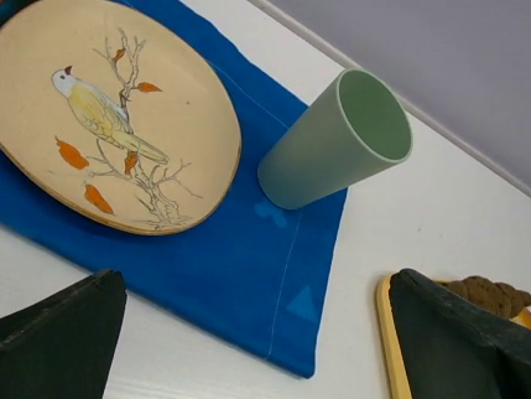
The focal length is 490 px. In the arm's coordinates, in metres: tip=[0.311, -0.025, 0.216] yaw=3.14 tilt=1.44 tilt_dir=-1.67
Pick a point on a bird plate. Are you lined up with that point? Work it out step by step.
Bird plate: pixel (100, 103)
Where the gripper would land if lowered vertically: (71, 385)
Gap right in the picture ~ -0.022 m, after correcting for the viewing angle (in raw pixels, the point is right of the landing spot)
Gap up in the picture ~ 0.204 m
Picture right, in the arm's axes = (cos(yaw), sin(yaw)) = (cos(3.14), sin(3.14)) = (-1.000, 0.002)
Picture up, in the arm's axes = (-sin(yaw), cos(yaw)) = (-0.002, -1.000)
Move = gap right * picture right + gap up * picture up = -0.022 * (-1.000, 0.002) + 0.204 * (-0.002, -1.000) = (0.022, -0.204) m
New position = tip + move = (0.311, -0.025) + (0.022, -0.204) = (0.333, -0.229) m
Length of the move = sqrt(0.022**2 + (-0.204)**2) = 0.205 m
Lined up (within 0.02 m)? 0.205 >= 0.02, so no
